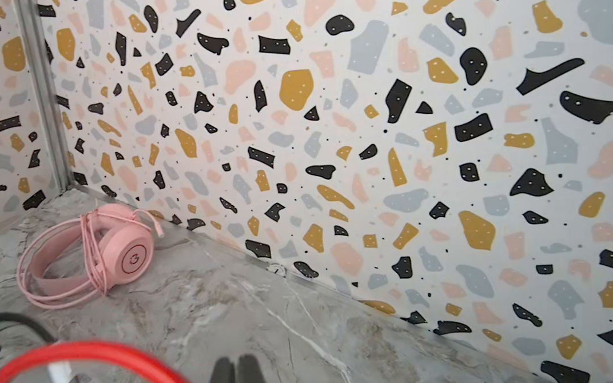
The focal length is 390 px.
Query: does the spot at 348,3 sit closer to the lens than the spot at 492,296 does
Answer in JSON.
Result: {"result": true}
Query: distance from camera to the spot at 169,303 (meters)? Answer in JSON.
Result: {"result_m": 0.645}
Query: I'm trying to figure out if the spot at 34,75 or the spot at 0,10 is closer to the camera. Which? Answer in JSON.
Result: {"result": "spot at 0,10"}
Query: Give the depth of the spot at 124,19 relative to the camera. (in meters) Answer in JSON.
Result: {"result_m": 0.631}
Query: What depth would a depth sensor at the camera report for the spot at 72,16 (meters)? Answer in JSON.
Result: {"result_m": 0.663}
Query: The spot at 72,16 to the spot at 0,10, how far (meters)? Answer in JSON.
Result: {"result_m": 0.142}
